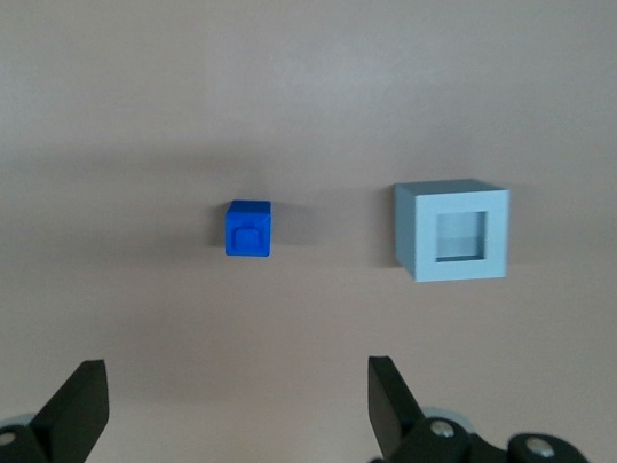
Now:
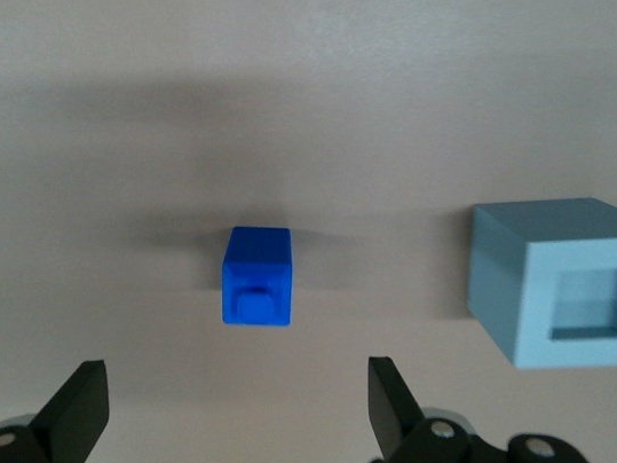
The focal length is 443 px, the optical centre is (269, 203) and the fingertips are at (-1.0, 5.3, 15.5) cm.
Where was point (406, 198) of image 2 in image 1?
[349, 180]
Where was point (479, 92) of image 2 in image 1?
[392, 108]
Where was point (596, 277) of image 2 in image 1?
[463, 220]
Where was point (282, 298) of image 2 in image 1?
[264, 235]
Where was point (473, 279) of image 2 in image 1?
[396, 236]
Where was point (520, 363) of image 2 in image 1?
[418, 279]
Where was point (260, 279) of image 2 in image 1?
[250, 222]
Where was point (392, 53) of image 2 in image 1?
[334, 84]
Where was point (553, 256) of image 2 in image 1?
[432, 204]
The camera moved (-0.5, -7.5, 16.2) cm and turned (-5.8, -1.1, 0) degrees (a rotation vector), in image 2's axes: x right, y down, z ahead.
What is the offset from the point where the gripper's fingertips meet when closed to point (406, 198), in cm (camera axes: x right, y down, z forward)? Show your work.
In image 1: (349, 180)
Lens distortion: small
With the camera's turn undone = (349, 180) rotated by (5.8, 1.1, 0) degrees = (359, 134)
Shift in y = 134 - 198 = -64 px
Pixels from centre = 134 - 203 = -69 px
Depth = (focal length * move down - pixels from centre * move ahead) / shift = (443 * (-7.5) - (-69) * 16.2) / (-64) = (-3322.5 - (-1117.8)) / (-64) = -2204.7 / (-64) = 34.4 cm
Right of the camera = (x - centre x) * depth / focal length = (406 - 269) * 34.4 / 443 = 10.6 cm
Down from the camera = (y - centre y) * depth / focal length = (198 - 203) * 34.4 / 443 = -0.4 cm
Offset = (right, down, depth) - fingertips = (10.6, -0.4, 34.4) - (-1.0, 5.3, 15.5) = (11.6, -5.7, 18.9) cm
Between the fingers? no
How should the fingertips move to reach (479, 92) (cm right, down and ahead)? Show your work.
In image 1: (392, 108)
Lens distortion: small
With the camera's turn undone = (392, 108) rotated by (5.8, 1.1, 0) degrees = (405, 59)
Shift in x = 405 - 479 = -74 px
Pixels from centre = 405 - 269 = 136 px
Depth = (focal length * move right - pixels from centre * move ahead) / shift = (443 * (-0.5) - 136 * 16.2) / (-74) = (-221.5 - 2203.2) / (-74) = -2424.7 / (-74) = 32.8 cm
Right of the camera = (x - centre x) * depth / focal length = (479 - 269) * 32.8 / 443 = 15.5 cm
Down from the camera = (y - centre y) * depth / focal length = (92 - 203) * 32.8 / 443 = -8.2 cm
Offset = (right, down, depth) - fingertips = (15.5, -8.2, 32.8) - (-1.0, 5.3, 15.5) = (16.5, -13.5, 17.3) cm
Between the fingers? no
